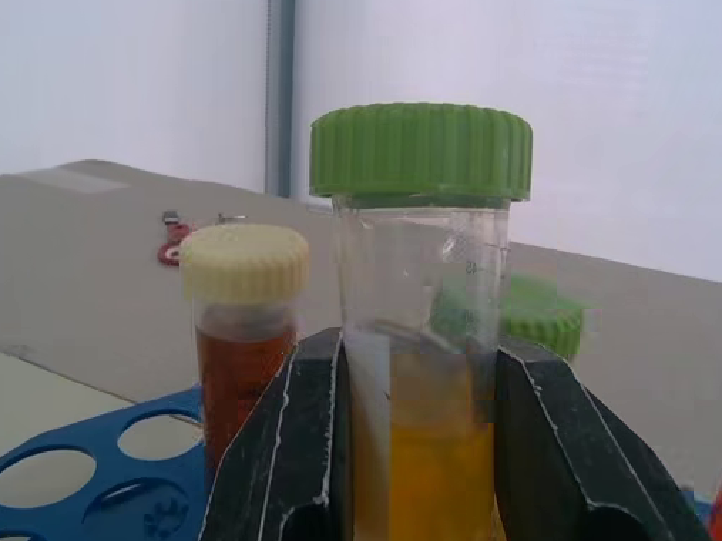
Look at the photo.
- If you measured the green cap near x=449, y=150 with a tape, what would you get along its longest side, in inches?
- roughly 1.2 inches
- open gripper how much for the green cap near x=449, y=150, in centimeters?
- roughly 1.1 centimeters
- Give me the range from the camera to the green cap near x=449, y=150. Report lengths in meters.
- roughly 0.070 meters
